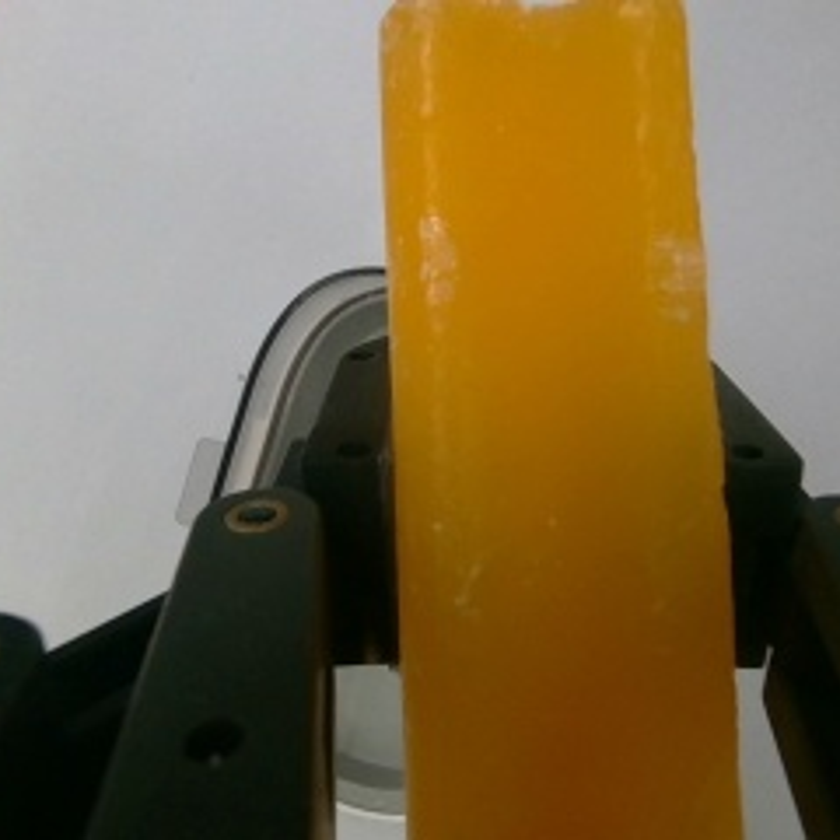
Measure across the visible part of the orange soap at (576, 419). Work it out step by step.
Real size ≈ 3.3 cm
Edge pixels: (395, 427), (716, 413)
Apparent size = √((716 - 395)² + (427 - 413)²) = 321 px
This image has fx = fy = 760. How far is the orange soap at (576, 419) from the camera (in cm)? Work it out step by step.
Distance = focal length · real size / apparent size = 760 · 3.3 / 321 = 7.8 cm
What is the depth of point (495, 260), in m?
0.077
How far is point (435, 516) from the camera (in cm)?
7.6
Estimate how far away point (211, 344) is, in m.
0.243
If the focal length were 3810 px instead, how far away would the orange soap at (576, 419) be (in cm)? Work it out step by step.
Distance = focal length · real size / apparent size = 3810 · 3.3 / 321 = 39.2 cm
